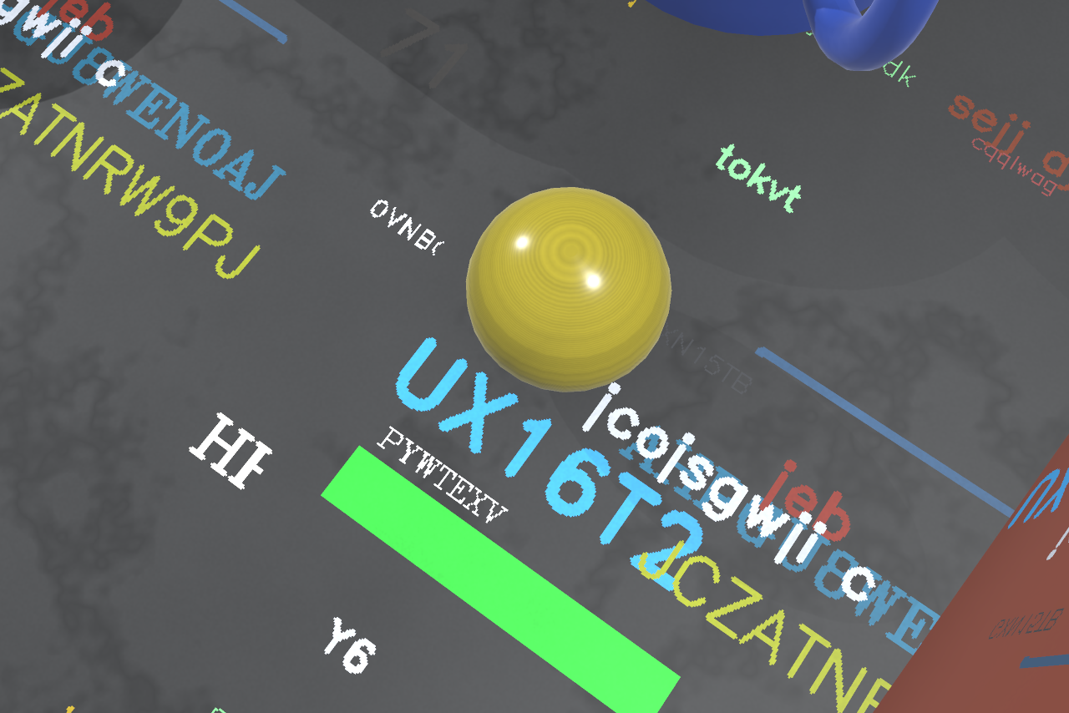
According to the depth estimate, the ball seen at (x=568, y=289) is 20.4 centimeters from the camera.
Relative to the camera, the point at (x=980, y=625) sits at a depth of 19.6 centimeters.
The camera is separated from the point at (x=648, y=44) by 26.3 centimeters.
